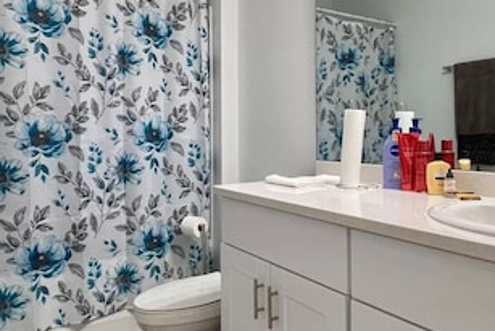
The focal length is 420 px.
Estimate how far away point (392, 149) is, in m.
1.46
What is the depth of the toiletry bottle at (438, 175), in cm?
129.4
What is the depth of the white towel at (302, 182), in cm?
157.7
